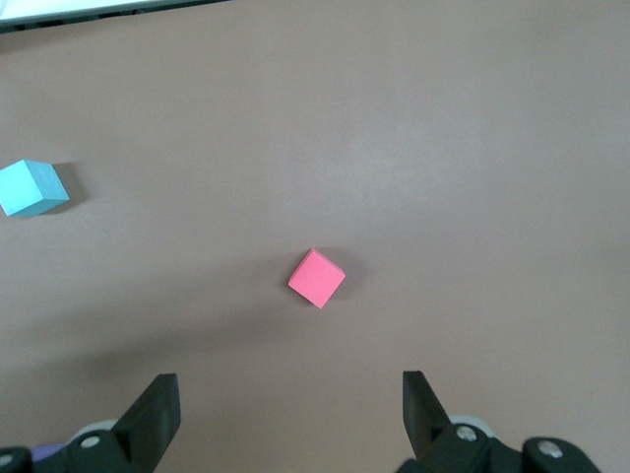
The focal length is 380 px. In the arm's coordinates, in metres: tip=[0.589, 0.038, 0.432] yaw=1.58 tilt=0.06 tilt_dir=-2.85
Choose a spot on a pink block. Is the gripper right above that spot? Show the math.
Pink block: pixel (316, 278)
Spot straight below the gripper: (312, 265)
Gap right in the image ≈ 0.006 m
Gap up in the image ≈ -0.018 m
Image right, in the arm's axes = (cos(yaw), sin(yaw)) = (cos(1.58), sin(1.58)) = (-0.009, 1.000)
Image up, in the arm's axes = (-sin(yaw), cos(yaw)) = (-1.000, -0.009)
Move = gap right × image right + gap up × image up = 0.006 × (-0.009, 1.000) + (-0.018) × (-1.000, -0.009) = (0.018, 0.006) m
Target = tip + move = (0.589, 0.038) + (0.018, 0.006) = (0.607, 0.044) m
Length of the move = √(0.018² + 0.006²) = 0.019 m
Lined up (within 0.02 m)? 0.019 < 0.02, so yes
